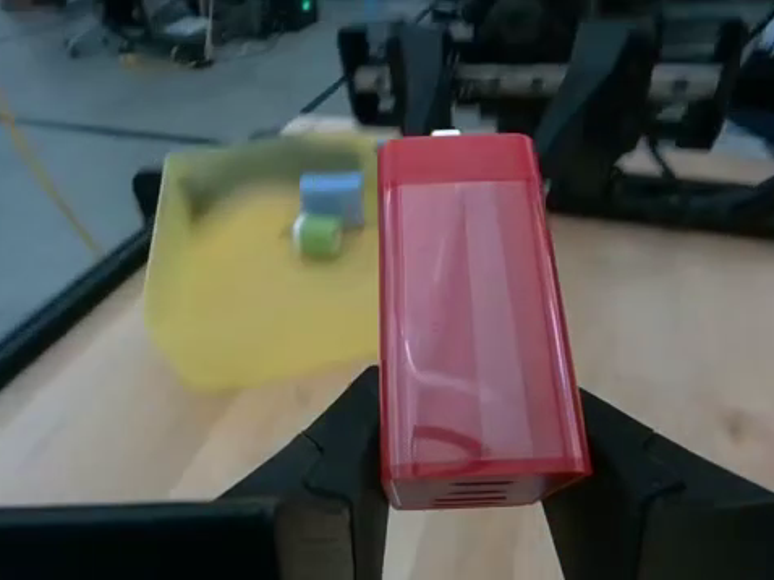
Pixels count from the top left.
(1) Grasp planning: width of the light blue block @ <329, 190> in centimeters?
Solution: Approx. 3.7 cm
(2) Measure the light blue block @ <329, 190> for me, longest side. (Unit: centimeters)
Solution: Approx. 5.2 cm
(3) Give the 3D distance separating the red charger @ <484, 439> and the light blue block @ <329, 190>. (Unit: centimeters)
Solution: Approx. 41.4 cm
